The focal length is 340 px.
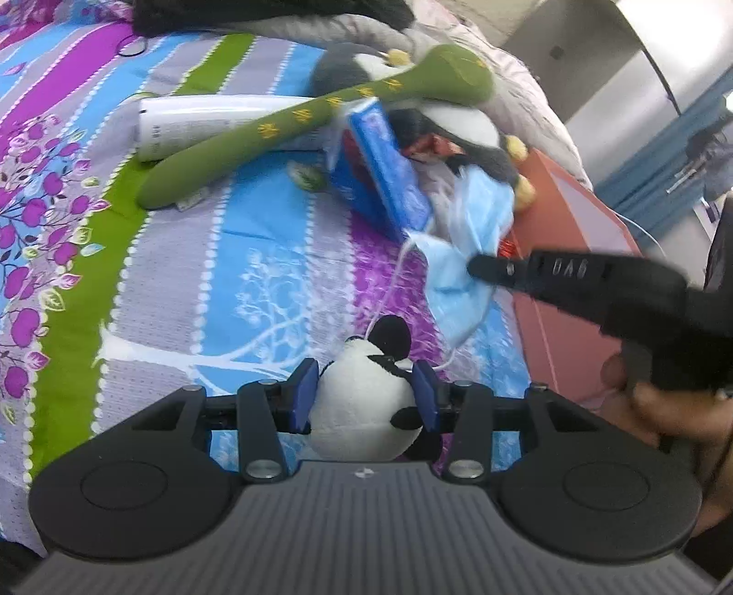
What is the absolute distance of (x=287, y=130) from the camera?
281mm

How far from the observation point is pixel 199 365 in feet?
0.65

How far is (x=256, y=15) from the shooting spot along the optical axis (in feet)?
1.31

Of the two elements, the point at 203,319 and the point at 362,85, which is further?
the point at 362,85

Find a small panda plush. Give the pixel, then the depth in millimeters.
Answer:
(363, 402), 120 millimeters

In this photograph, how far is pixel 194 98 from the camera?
0.25 m

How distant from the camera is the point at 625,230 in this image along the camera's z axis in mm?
526

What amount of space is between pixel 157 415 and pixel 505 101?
0.79 metres

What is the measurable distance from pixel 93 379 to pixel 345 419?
163 mm

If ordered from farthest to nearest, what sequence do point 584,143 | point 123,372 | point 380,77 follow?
point 584,143 → point 380,77 → point 123,372

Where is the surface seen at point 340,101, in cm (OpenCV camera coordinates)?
(-2.4, -18.3, 29.8)

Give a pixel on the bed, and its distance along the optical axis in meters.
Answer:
(257, 256), 0.261 meters

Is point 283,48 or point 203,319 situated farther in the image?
point 283,48

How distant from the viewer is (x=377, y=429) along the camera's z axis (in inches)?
4.62

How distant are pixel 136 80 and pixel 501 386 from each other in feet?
1.72

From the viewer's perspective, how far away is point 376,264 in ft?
1.04

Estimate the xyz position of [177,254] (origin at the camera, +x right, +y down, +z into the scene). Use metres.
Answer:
(-0.139, -0.026, 0.226)

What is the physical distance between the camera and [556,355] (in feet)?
1.05

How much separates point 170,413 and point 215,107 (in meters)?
0.28
